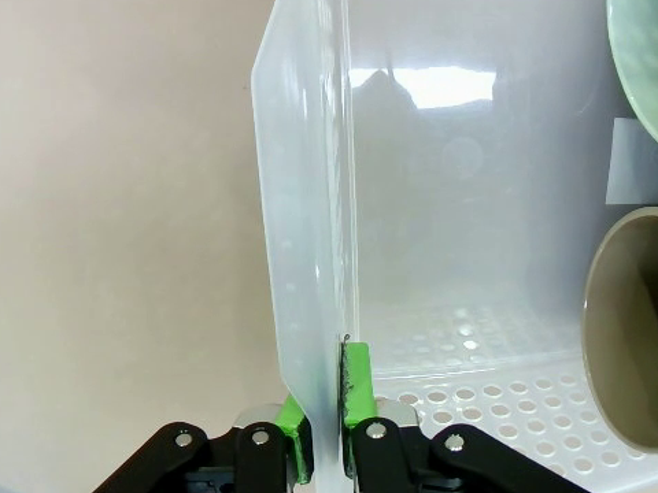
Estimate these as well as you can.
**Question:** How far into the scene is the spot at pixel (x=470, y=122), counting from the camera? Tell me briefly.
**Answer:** The camera is separated from the spot at pixel (x=470, y=122) by 19.0 cm.

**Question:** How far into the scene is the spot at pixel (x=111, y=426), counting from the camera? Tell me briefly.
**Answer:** The camera is separated from the spot at pixel (x=111, y=426) by 27.5 cm.

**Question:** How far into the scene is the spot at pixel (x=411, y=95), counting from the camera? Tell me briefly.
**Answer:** The camera is separated from the spot at pixel (x=411, y=95) by 18.6 cm.

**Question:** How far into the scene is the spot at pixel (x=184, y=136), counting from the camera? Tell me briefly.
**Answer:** The camera is separated from the spot at pixel (x=184, y=136) by 20.1 cm.

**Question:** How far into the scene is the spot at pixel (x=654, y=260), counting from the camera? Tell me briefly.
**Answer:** The camera is separated from the spot at pixel (x=654, y=260) by 18.5 cm.

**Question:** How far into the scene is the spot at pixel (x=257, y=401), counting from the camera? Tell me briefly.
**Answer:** The camera is separated from the spot at pixel (x=257, y=401) by 25.3 cm.

